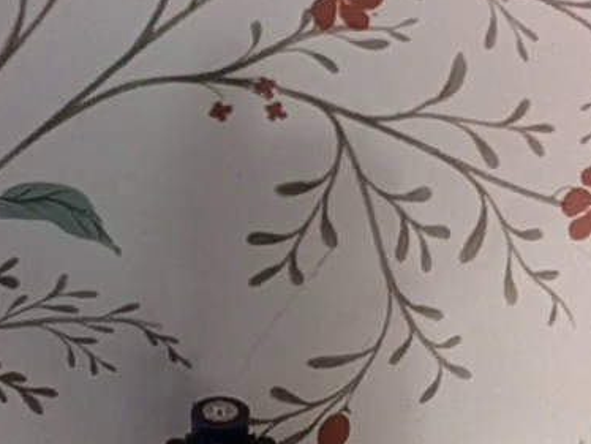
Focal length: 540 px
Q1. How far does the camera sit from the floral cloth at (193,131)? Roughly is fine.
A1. about 10 cm

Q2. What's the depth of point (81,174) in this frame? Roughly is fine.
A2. about 10 cm

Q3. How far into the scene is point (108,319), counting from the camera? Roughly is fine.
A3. about 10 cm

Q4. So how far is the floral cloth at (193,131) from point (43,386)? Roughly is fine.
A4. about 6 cm

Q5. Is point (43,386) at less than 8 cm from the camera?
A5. nope

